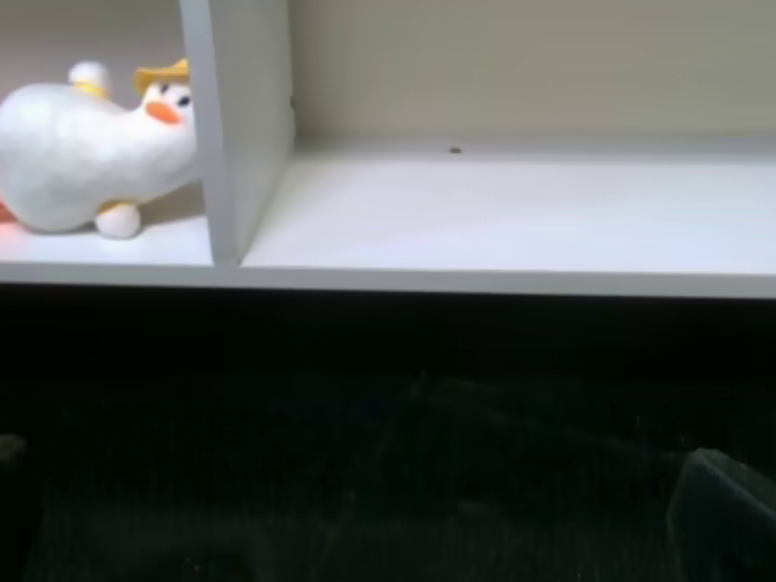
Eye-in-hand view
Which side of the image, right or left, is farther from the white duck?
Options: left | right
right
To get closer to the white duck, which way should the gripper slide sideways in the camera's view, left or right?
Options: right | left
left
